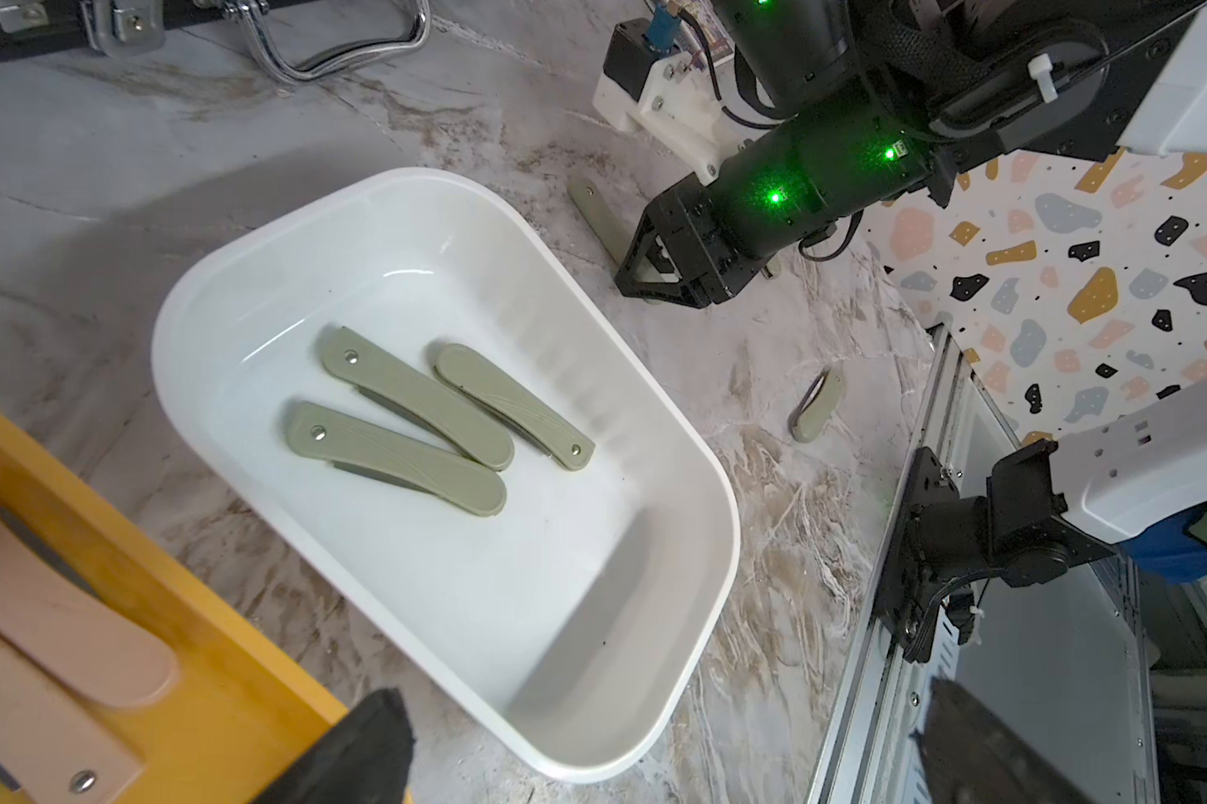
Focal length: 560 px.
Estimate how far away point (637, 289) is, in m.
0.380
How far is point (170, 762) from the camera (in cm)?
19.0
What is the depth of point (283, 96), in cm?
28.5
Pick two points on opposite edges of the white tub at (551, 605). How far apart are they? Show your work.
Physical size ≈ 24.2 cm
Edge pixels: (256, 231), (692, 668)
Apparent size = √((692 − 256)² + (668 − 231)²) = 617 px
